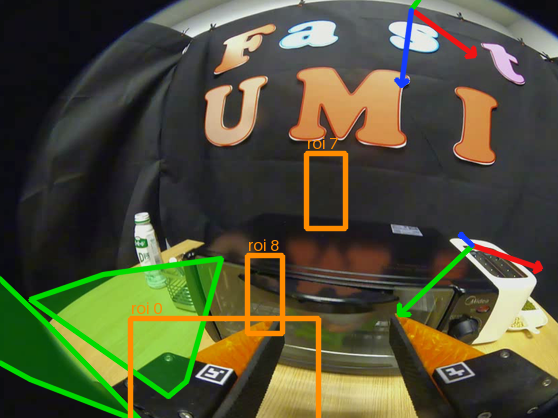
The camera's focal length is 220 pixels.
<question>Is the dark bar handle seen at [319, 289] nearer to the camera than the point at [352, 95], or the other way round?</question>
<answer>The dark bar handle seen at [319, 289].</answer>
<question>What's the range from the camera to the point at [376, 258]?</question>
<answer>About 19.5 centimetres.</answer>
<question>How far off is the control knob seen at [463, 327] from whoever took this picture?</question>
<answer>About 11.7 centimetres.</answer>
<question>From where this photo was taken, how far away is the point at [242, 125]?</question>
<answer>About 67.7 centimetres.</answer>
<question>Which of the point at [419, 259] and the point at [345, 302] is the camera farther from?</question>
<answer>The point at [419, 259].</answer>
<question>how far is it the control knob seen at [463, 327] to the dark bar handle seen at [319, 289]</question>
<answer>About 14.2 centimetres.</answer>
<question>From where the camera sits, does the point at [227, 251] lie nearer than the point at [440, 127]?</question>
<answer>Yes.</answer>
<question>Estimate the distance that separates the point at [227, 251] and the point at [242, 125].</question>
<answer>About 58.7 centimetres.</answer>
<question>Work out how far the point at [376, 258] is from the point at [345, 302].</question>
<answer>About 7.5 centimetres.</answer>
